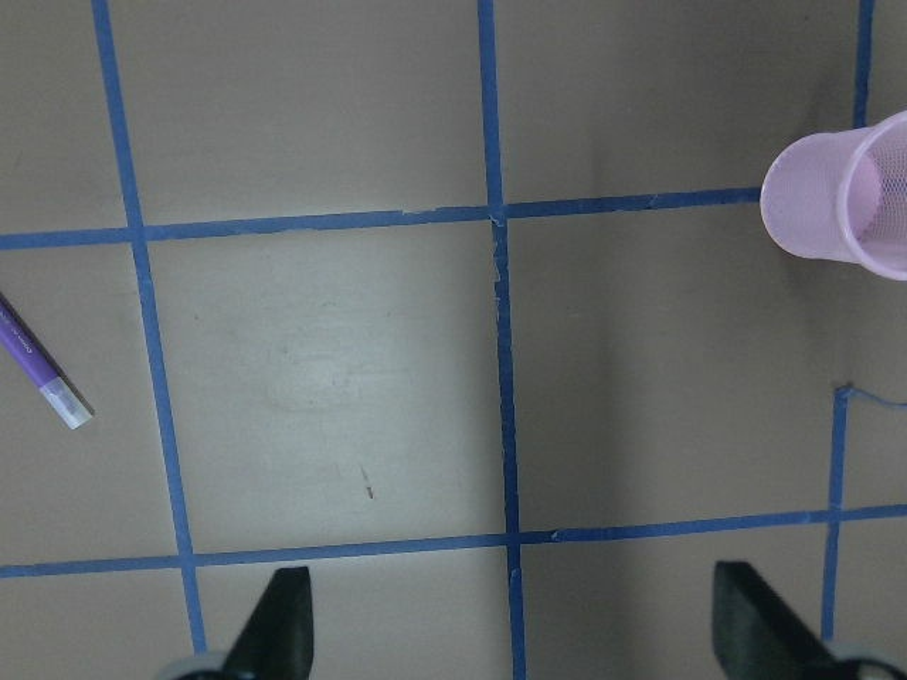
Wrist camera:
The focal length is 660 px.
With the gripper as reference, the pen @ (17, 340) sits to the left.
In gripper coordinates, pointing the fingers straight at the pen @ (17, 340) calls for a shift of 31.1 centimetres to the left and 2.8 centimetres up.
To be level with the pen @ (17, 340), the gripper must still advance 28.8 centimetres.
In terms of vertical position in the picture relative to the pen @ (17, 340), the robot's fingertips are further down.
